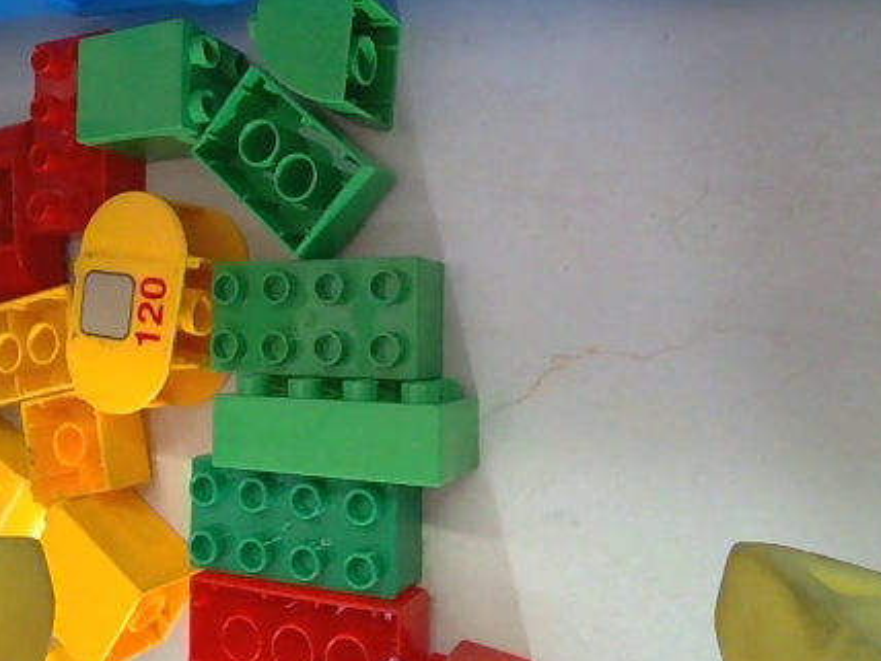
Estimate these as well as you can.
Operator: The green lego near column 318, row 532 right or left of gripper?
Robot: left
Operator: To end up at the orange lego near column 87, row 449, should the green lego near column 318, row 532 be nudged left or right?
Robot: left
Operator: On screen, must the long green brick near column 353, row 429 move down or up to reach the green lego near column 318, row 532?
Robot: down
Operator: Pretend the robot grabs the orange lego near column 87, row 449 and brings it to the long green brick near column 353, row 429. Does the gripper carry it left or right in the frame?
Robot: right
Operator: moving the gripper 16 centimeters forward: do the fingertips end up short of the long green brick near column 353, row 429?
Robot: no
